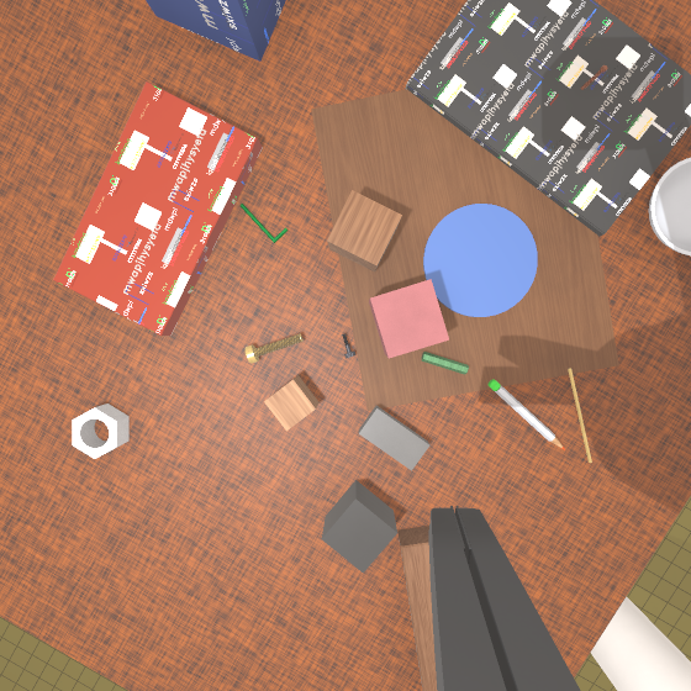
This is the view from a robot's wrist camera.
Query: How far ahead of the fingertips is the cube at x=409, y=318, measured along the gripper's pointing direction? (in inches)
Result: 8.0 in along the approach axis.
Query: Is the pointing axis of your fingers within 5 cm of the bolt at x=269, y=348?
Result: Nope.
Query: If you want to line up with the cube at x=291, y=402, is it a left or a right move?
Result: Going by the photo, left.
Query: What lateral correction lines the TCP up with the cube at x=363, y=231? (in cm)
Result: Best guess: 2.4 cm to the left.
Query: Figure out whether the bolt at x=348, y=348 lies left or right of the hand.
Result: The bolt at x=348, y=348? left.
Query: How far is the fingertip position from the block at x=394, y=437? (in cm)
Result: Close to 22.9 cm.
